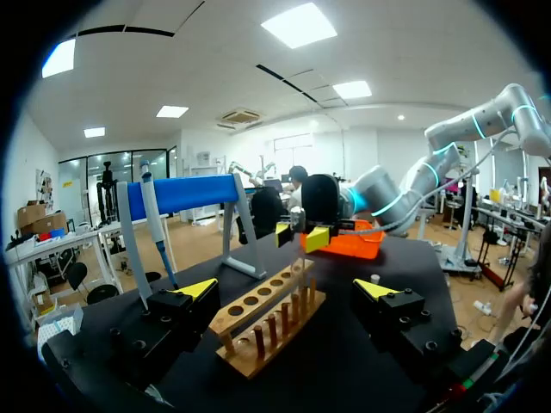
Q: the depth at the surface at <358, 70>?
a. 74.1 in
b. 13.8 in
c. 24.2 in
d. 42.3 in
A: a
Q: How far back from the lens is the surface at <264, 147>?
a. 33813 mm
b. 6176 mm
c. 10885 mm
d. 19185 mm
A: b
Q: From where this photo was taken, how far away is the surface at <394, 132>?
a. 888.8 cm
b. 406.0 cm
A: b
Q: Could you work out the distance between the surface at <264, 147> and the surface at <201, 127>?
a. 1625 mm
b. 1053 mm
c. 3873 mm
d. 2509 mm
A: d
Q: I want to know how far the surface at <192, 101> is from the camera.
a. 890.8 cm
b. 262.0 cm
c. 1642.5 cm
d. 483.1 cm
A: b
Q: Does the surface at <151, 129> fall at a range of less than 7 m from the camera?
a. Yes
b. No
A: a
